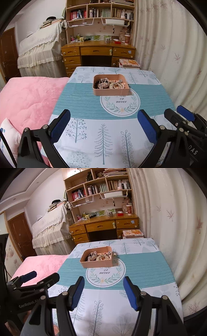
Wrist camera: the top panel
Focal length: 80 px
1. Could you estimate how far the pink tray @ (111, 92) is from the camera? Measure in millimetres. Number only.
387
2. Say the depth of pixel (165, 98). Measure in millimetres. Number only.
379
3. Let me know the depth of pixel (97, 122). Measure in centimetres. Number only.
29.7
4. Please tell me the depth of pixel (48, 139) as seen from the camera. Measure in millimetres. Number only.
48
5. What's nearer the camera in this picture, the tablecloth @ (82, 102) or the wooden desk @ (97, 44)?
tablecloth
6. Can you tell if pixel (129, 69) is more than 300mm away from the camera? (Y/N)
Y.
